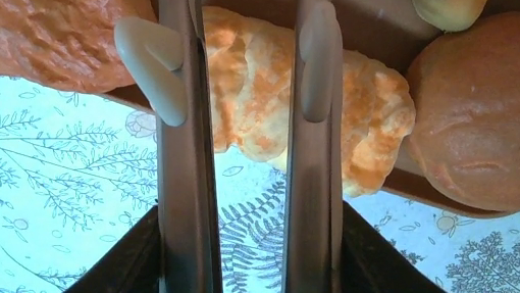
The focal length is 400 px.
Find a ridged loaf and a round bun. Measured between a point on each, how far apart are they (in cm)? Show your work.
Ridged loaf: at (249, 94), depth ~ 15.3 cm
Round bun: at (494, 115), depth ~ 15.4 cm
Difference in the image plane ~ 9.6 cm
Depth difference = 15.4 - 15.3 = 0.1 cm
Straight-line distance = sqrt(difference in the image plane**2 + depth difference**2) = sqrt(9.6**2 + 0.1**2) = 9.6 cm
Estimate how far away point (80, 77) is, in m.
0.17
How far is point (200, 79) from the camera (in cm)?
8.4
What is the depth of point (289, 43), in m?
0.16
